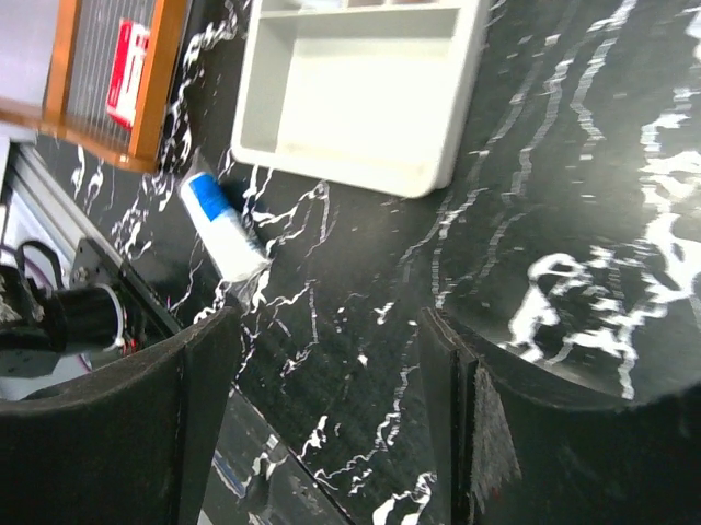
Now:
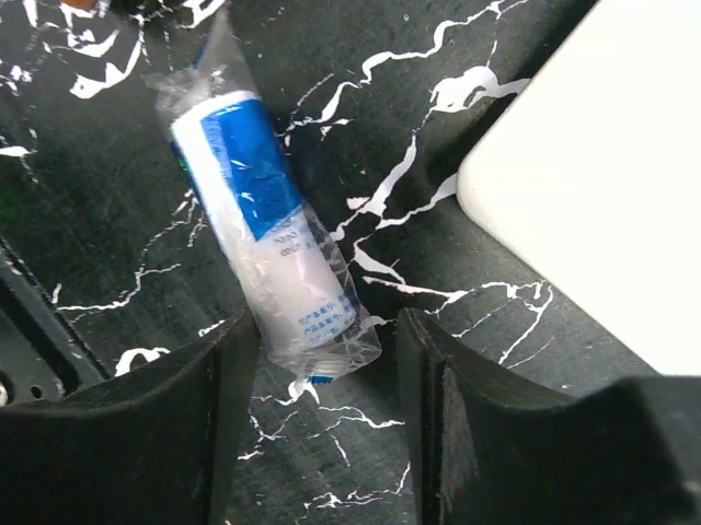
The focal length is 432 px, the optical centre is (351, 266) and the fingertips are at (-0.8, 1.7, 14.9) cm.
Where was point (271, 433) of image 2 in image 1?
[254, 333]
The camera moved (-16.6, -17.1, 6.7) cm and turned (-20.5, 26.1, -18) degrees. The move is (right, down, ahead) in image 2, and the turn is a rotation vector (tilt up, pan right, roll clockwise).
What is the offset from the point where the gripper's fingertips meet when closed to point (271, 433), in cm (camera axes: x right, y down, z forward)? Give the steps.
In image 1: (254, 333)
Lens distortion: small
Corrected for the turn = (254, 333) rotated by (20.5, -26.1, 18) degrees = (5, 92)
Disparity in y = 92 - 433 = -341 px
Pixels from centre = 92 - 266 = -174 px
Depth = (focal length · move down - pixels from centre · move ahead) / disparity = (432 · (-17.1) - (-174) · 6.7) / (-341) = (-7387.2 - (-1165.8)) / (-341) = -6221.4 / (-341) = 18.2 cm
Right of the camera = (x - centre x) · depth / focal length = (271 - 351) · 18.2 / 432 = -3.4 cm
Down from the camera = (y - centre y) · depth / focal length = (433 - 266) · 18.2 / 432 = 7.0 cm
From the fingertips = (right, down, depth) - fingertips = (-3.4, 7.0, 18.2) - (-0.8, 1.7, 14.9) = (-2.6, 5.3, 3.3) cm
Between the fingers? no
